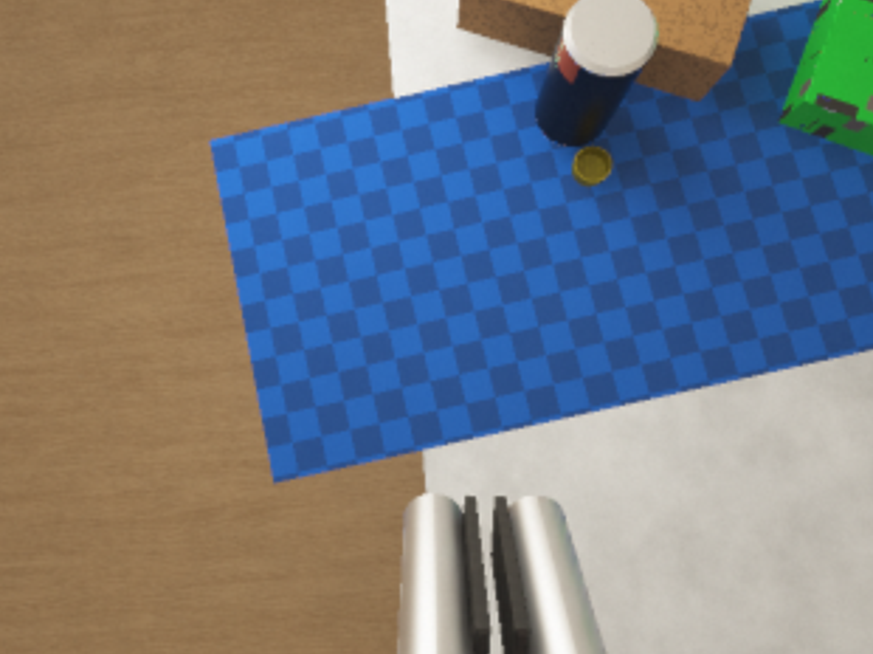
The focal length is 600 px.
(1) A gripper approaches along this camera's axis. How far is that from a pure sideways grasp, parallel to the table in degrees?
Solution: 82
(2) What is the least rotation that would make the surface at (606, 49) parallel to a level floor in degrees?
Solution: 1
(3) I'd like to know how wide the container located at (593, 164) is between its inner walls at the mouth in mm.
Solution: 29
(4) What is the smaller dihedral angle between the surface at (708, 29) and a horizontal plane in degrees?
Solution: 0
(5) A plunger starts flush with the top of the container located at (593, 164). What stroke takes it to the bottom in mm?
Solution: 11
